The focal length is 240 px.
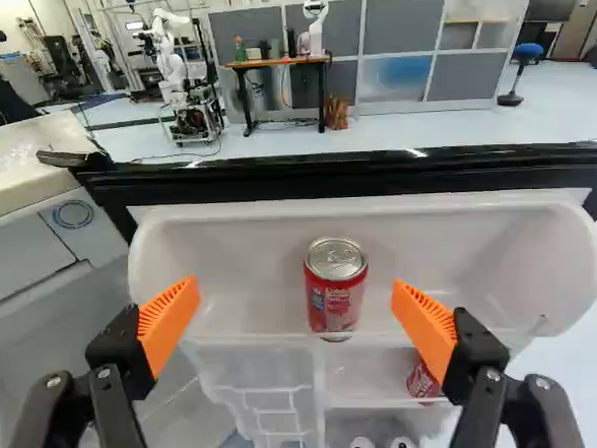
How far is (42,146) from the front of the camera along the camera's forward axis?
265 mm

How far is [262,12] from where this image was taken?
2485 mm

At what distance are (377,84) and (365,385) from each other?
10.636 feet

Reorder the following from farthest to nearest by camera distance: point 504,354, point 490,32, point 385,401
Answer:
1. point 490,32
2. point 385,401
3. point 504,354

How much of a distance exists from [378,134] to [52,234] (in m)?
2.71

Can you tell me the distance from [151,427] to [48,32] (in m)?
7.62

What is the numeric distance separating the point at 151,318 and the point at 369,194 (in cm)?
17.2

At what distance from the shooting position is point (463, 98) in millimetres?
2937

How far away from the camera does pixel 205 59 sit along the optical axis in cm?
259.2

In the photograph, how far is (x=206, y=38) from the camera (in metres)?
2.61

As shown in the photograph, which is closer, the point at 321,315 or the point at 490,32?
the point at 321,315

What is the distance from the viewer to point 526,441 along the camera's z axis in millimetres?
91

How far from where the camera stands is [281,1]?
97.89 inches

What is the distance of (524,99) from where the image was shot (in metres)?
3.20

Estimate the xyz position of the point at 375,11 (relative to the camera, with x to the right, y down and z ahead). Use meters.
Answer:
(0.775, -2.149, 2.482)

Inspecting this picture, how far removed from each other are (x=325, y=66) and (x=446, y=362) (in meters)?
2.91

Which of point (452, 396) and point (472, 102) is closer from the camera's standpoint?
point (452, 396)

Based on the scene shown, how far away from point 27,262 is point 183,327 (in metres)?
0.29

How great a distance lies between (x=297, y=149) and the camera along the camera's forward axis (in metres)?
2.38

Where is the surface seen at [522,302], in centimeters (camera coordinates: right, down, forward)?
(21.6, 7.6, 23.0)

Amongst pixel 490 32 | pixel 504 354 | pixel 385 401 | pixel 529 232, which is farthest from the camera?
pixel 490 32

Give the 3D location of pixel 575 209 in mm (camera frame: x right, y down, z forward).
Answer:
(214, -11, 183)

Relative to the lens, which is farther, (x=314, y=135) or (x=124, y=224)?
(x=314, y=135)
